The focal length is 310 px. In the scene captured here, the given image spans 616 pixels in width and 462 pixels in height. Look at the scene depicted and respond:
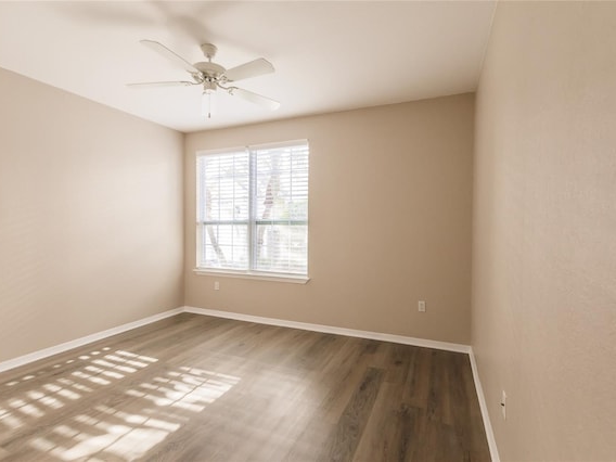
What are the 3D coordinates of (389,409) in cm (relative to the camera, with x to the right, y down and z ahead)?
(58, 126, 216)

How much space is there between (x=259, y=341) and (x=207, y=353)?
1.88 feet

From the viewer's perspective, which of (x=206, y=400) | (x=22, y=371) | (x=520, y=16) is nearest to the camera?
(x=520, y=16)

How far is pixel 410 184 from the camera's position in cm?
333

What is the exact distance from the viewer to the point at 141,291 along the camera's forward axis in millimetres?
4060

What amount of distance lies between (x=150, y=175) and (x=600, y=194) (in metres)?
4.51

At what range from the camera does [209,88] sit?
2.50 meters

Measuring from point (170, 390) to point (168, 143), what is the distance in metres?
3.32

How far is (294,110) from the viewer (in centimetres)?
365

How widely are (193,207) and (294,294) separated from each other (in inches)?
81.4

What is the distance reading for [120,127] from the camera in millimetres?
3777

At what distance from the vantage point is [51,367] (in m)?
2.86

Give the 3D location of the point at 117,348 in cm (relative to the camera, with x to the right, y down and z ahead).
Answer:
(-201, 124, 328)

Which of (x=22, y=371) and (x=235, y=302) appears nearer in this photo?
(x=22, y=371)

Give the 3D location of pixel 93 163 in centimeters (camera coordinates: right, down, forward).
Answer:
(-240, -76, 349)

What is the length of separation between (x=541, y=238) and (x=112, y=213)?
413cm

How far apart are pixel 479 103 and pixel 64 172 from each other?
411 centimetres

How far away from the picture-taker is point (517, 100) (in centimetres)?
133

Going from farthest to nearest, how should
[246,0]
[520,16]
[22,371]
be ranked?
[22,371]
[246,0]
[520,16]

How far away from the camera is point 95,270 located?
3.54 m

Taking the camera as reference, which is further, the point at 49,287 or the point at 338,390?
the point at 49,287

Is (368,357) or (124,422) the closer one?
(124,422)

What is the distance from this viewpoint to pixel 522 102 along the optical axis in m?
1.26
